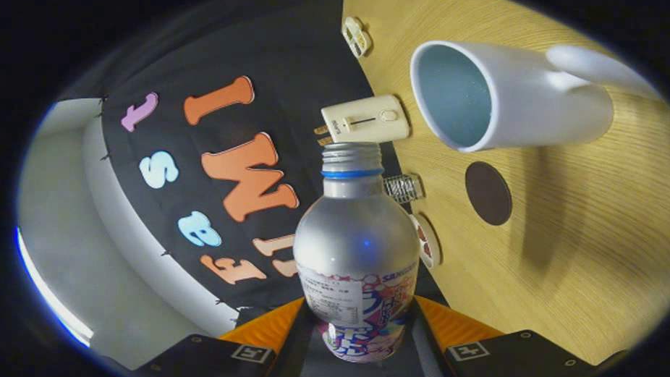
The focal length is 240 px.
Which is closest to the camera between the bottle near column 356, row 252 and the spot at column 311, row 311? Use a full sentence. Depth-wise, of the bottle near column 356, row 252 and the spot at column 311, row 311, the nearer is the bottle near column 356, row 252.
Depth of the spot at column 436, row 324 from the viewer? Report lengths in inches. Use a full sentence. The camera is separated from the spot at column 436, row 324 by 3.4 inches.
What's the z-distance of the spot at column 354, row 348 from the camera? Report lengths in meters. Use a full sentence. The estimated depth of the spot at column 354, row 348 from the camera is 0.106 meters.
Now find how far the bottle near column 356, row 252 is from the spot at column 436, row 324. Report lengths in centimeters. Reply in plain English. Straight-line distance, the spot at column 436, row 324 to the bottle near column 356, row 252: 5.9 centimeters.
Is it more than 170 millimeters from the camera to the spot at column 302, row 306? No
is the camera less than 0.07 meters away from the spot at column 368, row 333 No
